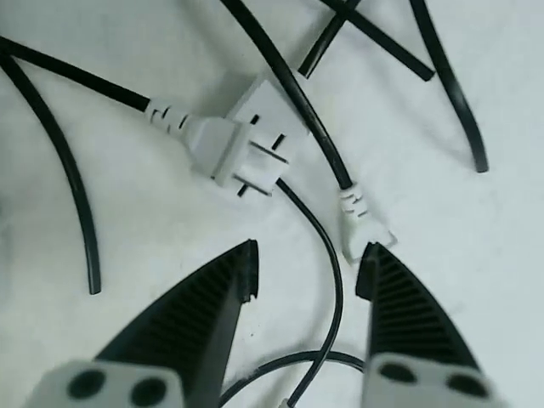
Of the point at (388, 333) and the point at (439, 176), the one nearer the lens is the point at (388, 333).
Of the point at (184, 294) and the point at (143, 148), the one nearer the lens is the point at (184, 294).
Seen from the camera, the point at (467, 365) lies at a depth of 7.9 centimetres.
